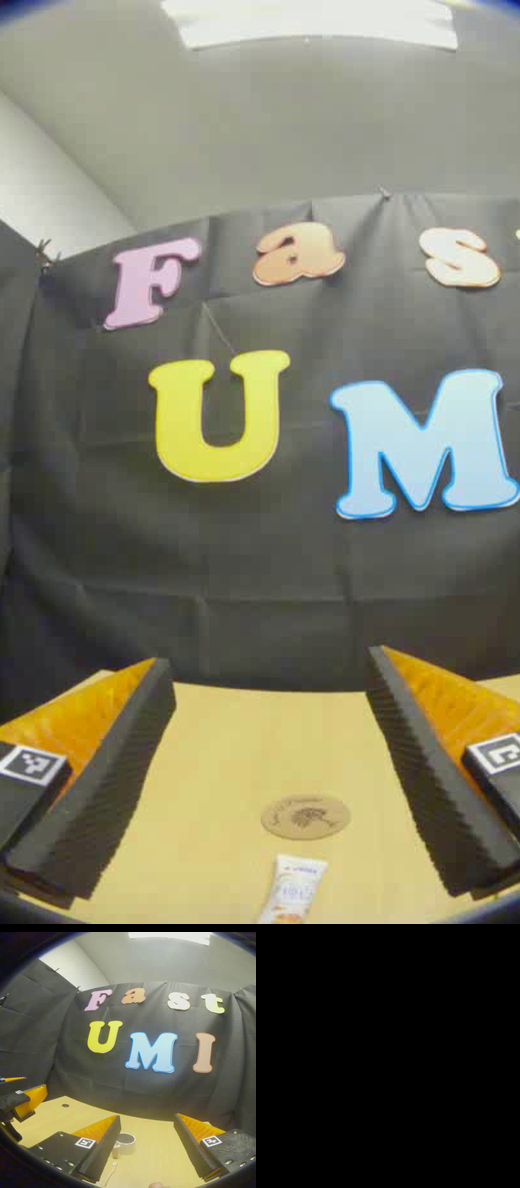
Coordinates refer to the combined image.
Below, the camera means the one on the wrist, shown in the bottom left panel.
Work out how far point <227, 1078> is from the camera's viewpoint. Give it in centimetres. 54.1 centimetres
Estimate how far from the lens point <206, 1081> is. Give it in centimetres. 61.2 centimetres
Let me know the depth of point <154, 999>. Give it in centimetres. 84.5 centimetres
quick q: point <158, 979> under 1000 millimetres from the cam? No
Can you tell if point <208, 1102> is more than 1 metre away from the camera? No
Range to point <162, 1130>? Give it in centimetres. 48.1 centimetres
